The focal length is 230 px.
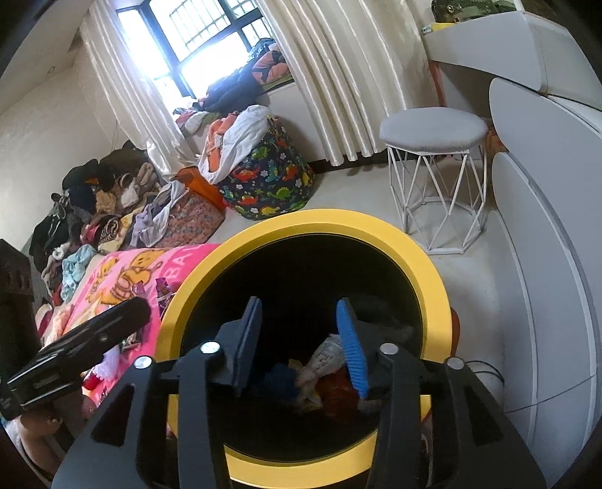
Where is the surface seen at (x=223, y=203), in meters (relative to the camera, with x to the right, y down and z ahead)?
(-0.590, -0.334, 1.692)

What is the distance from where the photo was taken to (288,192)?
1207 millimetres

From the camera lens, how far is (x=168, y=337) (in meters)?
0.20

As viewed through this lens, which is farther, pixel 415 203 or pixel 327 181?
pixel 327 181

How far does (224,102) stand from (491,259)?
1.62m

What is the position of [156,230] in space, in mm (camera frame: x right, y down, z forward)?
(-885, -103, 1226)

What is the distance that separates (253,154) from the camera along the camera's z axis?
1022mm

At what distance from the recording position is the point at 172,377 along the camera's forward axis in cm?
6.2

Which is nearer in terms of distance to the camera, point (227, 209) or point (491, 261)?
point (491, 261)

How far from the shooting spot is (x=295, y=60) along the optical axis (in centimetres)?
82.5

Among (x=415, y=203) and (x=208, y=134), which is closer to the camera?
(x=415, y=203)

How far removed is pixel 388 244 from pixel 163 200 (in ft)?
5.02

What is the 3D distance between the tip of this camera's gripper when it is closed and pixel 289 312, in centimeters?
19.4

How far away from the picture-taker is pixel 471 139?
0.41 m

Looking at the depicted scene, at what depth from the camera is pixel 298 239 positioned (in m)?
0.27

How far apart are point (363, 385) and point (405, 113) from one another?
2.713 ft

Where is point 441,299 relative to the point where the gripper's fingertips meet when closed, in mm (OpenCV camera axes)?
(98, 1, 7)

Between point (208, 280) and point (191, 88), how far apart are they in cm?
263.5

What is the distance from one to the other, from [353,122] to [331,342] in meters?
1.07

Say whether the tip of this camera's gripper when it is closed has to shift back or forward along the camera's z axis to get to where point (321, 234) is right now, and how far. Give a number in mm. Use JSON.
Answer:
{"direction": "forward", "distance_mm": 126}

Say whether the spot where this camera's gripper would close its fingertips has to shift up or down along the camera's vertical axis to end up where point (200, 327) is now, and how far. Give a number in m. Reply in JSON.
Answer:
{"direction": "down", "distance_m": 0.055}

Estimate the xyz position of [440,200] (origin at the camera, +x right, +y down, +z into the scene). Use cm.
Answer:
(62.3, -20.6, 87.4)

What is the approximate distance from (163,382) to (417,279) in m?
0.17

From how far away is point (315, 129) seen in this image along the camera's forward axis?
1243 millimetres

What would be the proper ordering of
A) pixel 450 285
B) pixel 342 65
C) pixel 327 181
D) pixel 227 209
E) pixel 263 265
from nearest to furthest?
pixel 263 265, pixel 450 285, pixel 342 65, pixel 327 181, pixel 227 209

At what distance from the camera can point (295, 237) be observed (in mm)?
268

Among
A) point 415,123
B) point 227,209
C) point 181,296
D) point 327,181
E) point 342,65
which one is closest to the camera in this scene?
point 181,296
